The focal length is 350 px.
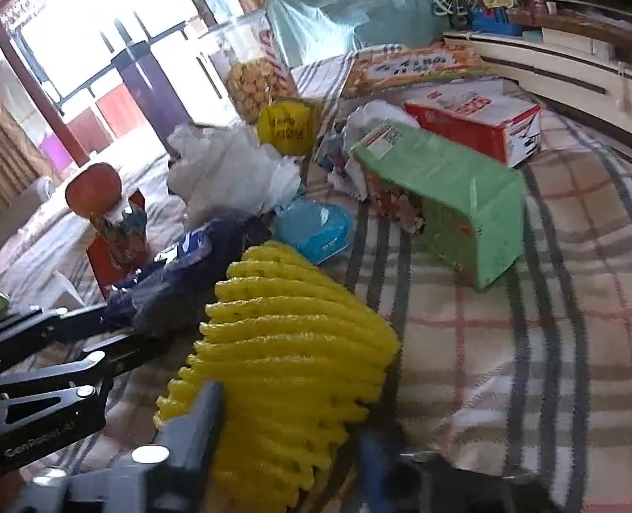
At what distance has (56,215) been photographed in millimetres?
1202

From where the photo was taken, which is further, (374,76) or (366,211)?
(374,76)

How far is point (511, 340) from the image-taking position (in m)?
0.117

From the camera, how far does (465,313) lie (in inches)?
5.34

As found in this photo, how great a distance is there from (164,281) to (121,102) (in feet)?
12.817

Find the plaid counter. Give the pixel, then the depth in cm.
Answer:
(557,363), 10.2 cm

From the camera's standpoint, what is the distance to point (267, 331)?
109mm

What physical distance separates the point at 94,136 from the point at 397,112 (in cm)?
384.8

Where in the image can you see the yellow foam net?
(291, 357)

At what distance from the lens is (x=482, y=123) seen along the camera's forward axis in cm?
17.2

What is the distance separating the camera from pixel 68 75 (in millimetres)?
2667

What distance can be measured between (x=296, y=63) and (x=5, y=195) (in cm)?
222.9

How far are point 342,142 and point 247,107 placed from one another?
0.975 ft

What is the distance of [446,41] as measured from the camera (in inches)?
58.77

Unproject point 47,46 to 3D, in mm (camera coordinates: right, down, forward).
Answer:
(-2639, -2328, 2325)

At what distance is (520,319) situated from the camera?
0.404ft

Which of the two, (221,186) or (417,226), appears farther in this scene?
(221,186)

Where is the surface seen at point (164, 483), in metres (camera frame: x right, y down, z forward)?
(-0.033, 0.050, 0.060)

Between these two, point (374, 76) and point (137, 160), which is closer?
point (374, 76)
